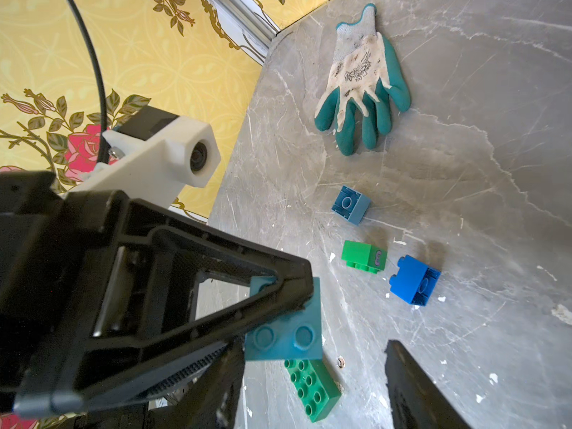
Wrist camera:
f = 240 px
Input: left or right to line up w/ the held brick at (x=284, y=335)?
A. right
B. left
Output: B. left
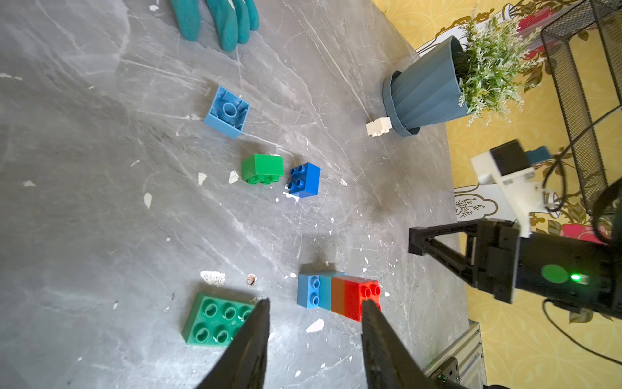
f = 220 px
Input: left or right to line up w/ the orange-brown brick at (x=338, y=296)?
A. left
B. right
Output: B. right
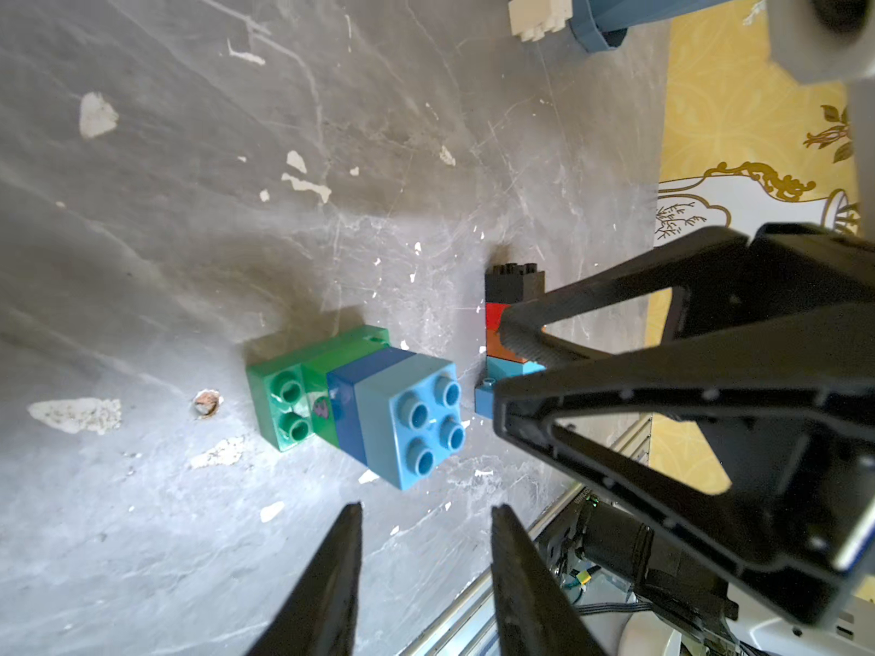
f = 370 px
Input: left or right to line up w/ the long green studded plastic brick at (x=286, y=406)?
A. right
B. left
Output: B. left
